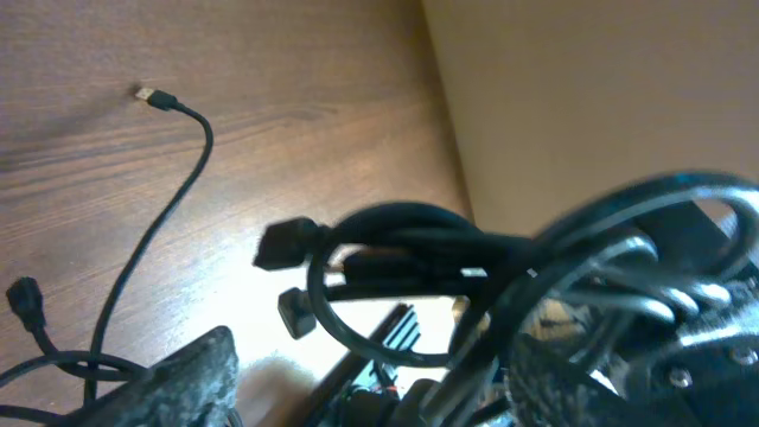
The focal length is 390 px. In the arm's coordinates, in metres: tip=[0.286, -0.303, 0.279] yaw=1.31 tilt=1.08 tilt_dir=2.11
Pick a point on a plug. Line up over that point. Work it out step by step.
Plug: pixel (25, 295)
Where the gripper would land: (48, 315)
Offset right in the image ≈ -0.015 m
Offset up in the image ≈ 0.014 m
Image right, in the arm's axes = (cos(yaw), sin(yaw)) = (cos(1.31), sin(1.31)) = (0.258, 0.966)
Image up, in the arm's axes = (-sin(yaw), cos(yaw)) = (-0.966, 0.258)
Move = offset right · image right + offset up · image up = -0.015 · (0.258, 0.966) + 0.014 · (-0.966, 0.258) = (-0.017, -0.011) m
Goal = tip + move = (0.286, -0.303) + (-0.017, -0.011) = (0.269, -0.314) m
Length of the move = √((-0.017)² + (-0.011)²) = 0.02025 m
Lined up to begin with (within 0.02 m)? 0.02025 ≥ 0.02, so no
